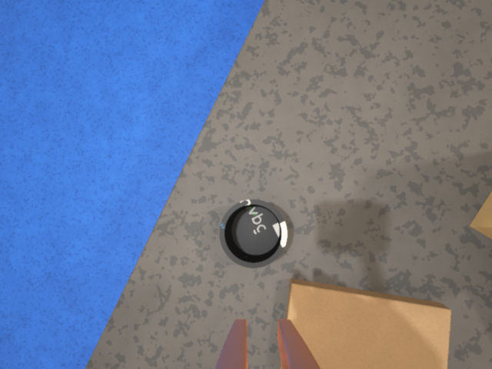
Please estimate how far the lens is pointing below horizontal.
82°

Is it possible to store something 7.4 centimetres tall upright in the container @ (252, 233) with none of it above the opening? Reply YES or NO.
NO

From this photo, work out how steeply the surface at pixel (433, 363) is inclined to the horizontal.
0°

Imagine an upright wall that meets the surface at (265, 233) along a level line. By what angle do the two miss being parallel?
90°

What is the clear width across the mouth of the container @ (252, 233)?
5.2 centimetres

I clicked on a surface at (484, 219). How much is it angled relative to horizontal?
90°

